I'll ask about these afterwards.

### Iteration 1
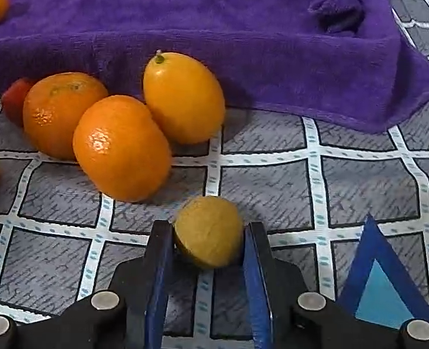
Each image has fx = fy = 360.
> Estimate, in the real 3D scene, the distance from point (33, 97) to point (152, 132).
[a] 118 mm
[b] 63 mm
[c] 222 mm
b

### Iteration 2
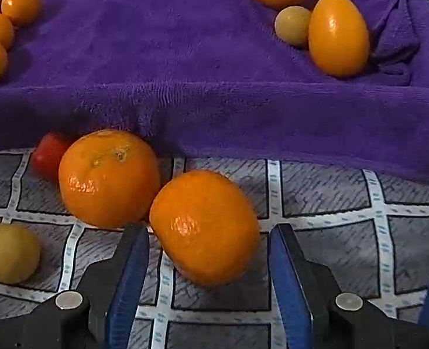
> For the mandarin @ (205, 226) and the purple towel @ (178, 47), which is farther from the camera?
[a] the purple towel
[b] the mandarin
a
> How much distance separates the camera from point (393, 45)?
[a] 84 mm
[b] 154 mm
b
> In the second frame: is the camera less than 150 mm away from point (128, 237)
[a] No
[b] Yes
b
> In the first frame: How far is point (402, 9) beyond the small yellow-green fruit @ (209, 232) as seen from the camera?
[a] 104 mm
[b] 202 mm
a

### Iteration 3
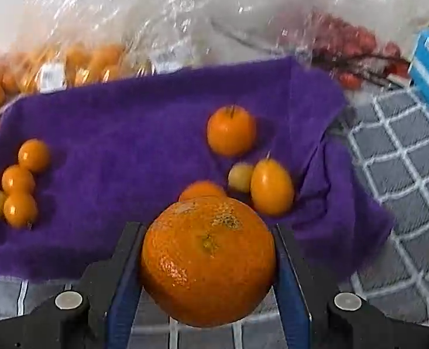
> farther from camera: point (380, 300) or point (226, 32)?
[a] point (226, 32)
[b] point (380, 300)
a
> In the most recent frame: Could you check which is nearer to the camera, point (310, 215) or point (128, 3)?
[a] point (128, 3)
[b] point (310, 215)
b
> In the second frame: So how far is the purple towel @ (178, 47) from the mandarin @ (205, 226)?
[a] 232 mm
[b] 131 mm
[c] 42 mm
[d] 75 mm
b
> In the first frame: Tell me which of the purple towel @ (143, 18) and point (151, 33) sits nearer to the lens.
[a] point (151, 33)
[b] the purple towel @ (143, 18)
a
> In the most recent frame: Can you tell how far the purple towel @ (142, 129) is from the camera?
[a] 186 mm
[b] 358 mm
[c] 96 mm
b
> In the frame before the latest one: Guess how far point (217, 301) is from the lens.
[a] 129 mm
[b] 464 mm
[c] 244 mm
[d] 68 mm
a
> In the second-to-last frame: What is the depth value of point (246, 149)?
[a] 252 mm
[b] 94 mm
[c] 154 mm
c
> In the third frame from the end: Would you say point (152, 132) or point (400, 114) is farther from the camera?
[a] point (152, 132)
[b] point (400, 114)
b
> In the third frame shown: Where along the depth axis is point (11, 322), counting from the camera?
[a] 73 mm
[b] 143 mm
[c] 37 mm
a
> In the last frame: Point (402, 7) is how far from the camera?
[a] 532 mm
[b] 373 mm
b
